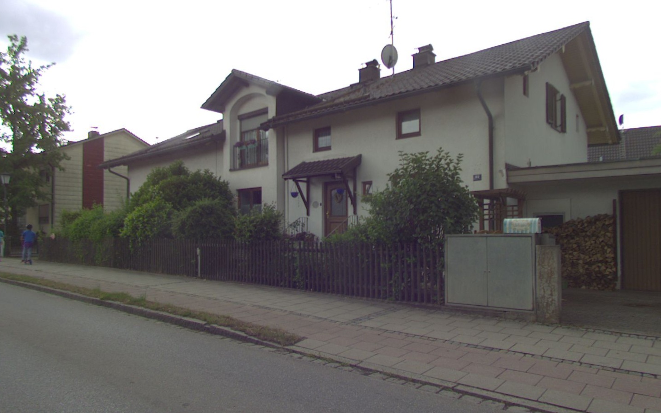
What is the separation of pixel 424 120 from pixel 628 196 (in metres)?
5.09

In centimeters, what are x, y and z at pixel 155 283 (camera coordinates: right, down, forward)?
(-434, 186, 1104)

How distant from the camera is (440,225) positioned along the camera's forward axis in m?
7.81

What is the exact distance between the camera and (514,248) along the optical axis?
6.95 meters

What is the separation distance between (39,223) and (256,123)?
23.9m

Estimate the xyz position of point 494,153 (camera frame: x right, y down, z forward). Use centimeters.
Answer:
(400, -124, 1150)

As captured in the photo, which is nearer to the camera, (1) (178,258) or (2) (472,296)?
(2) (472,296)

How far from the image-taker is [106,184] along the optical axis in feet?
108

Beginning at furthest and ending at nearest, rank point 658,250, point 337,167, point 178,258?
point 337,167 > point 178,258 > point 658,250

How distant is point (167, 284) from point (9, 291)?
369cm

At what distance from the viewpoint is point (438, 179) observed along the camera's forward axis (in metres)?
8.17

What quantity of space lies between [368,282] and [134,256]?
883cm

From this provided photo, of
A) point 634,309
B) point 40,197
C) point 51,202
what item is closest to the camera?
point 634,309

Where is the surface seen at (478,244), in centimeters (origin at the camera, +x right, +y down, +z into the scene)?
(230, 58, 730)

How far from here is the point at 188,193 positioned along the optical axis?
1521 cm

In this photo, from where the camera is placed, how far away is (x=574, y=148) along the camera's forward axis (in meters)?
16.8

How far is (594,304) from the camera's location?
899cm

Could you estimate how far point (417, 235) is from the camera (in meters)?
8.68

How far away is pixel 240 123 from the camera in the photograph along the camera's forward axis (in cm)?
1794

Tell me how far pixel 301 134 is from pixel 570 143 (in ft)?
30.2

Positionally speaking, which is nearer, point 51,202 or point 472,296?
point 472,296

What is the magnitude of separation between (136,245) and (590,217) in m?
12.4
